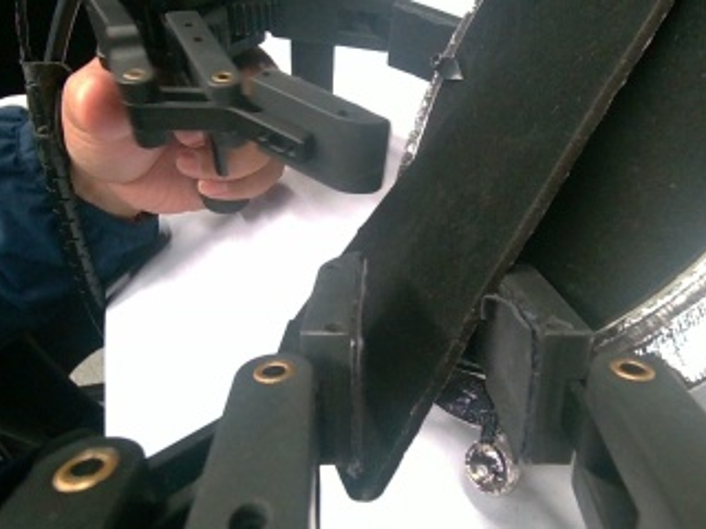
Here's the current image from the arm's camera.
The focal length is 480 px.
[request] How far from the camera would you say the flat black stand strip located at 486,199 is?
[reply] 90 mm
[request] What's the distance to the point at 530,197 from the camera position?
[reply] 83 mm
[request] Estimate depth: the point at 557,488.
[reply] 95 mm
[request] Say the depth of the point at 221,336.
[reply] 210 mm
